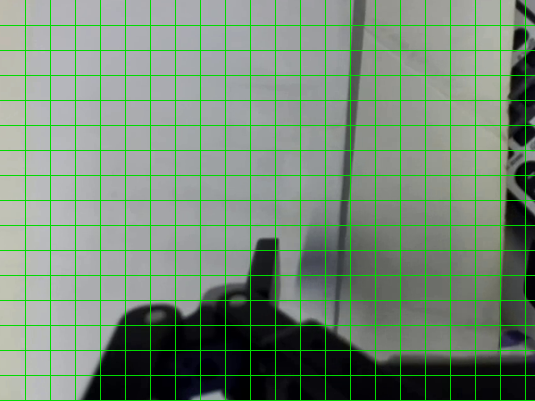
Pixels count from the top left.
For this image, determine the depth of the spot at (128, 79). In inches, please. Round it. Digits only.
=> 7
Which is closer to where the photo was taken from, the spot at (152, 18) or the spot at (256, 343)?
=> spot at (256, 343)
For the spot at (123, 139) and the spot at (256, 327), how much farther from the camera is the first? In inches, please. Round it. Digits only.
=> 3
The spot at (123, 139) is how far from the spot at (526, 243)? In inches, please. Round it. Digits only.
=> 6
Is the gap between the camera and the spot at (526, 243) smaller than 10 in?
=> yes
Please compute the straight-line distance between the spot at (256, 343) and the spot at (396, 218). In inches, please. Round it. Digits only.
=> 3
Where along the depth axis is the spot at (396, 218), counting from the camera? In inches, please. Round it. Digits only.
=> 6
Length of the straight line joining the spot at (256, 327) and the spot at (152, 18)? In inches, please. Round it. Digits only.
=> 5
